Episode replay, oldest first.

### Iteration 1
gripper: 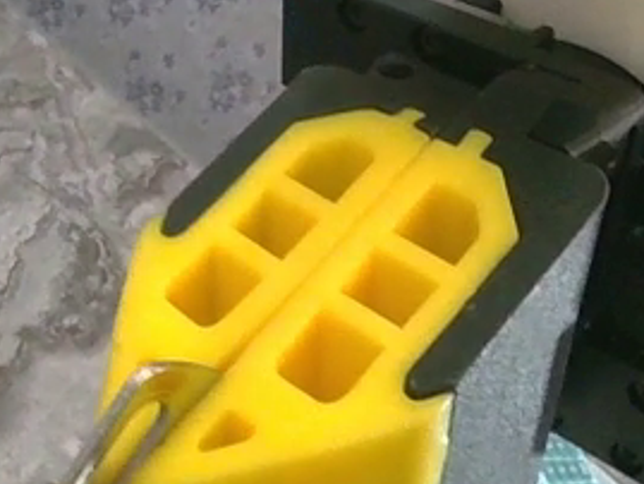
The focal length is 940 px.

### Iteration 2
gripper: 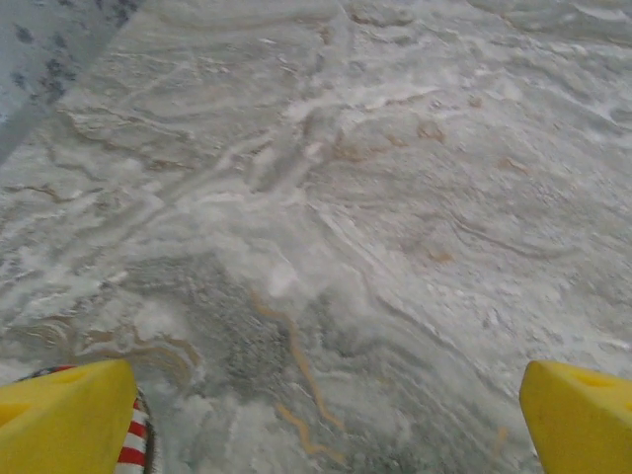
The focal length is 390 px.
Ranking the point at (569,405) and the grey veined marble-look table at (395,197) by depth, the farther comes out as the grey veined marble-look table at (395,197).
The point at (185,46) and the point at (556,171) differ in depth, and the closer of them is the point at (556,171).
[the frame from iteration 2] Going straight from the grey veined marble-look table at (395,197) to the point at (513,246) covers 54 mm.
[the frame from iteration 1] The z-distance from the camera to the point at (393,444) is 108 mm.
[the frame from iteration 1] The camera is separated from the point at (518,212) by 119 mm.
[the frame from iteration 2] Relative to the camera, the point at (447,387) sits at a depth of 131 mm.
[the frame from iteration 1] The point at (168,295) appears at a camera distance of 124 mm.
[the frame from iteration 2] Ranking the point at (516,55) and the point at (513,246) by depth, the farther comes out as the point at (516,55).
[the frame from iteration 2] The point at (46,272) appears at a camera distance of 174 mm.
